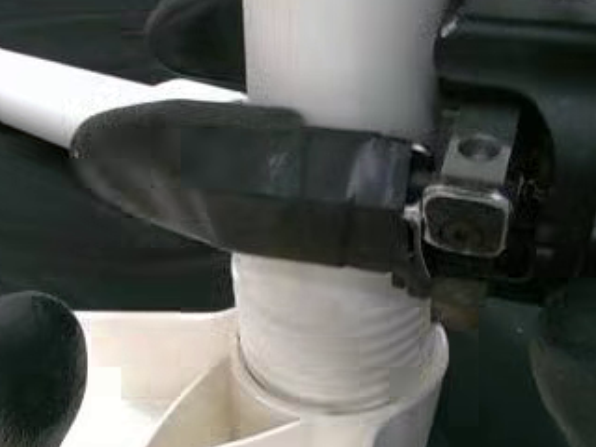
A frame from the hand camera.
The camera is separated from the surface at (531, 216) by 11.7 cm.
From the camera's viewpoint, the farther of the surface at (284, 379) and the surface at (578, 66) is the surface at (284, 379).
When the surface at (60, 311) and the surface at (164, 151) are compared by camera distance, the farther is the surface at (164, 151).
